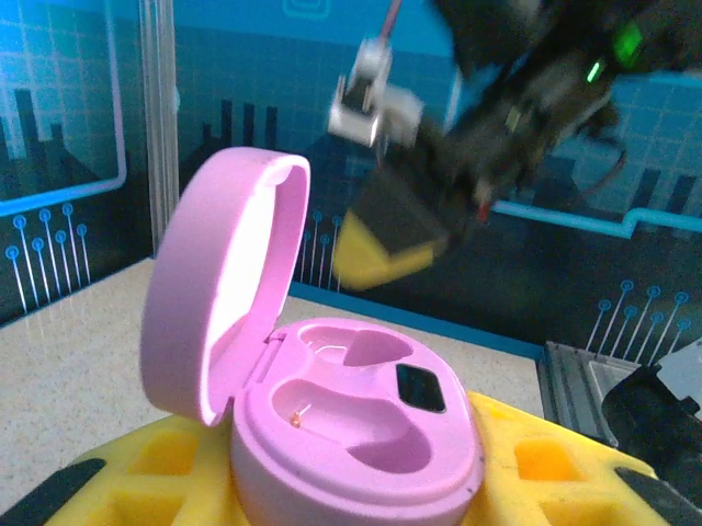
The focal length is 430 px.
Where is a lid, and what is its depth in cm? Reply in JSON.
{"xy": [227, 251], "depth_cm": 5.0}
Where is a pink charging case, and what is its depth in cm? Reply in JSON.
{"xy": [354, 432], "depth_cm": 6.7}
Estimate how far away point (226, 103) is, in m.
0.72
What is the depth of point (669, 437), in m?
0.33
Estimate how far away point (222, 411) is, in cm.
6.3
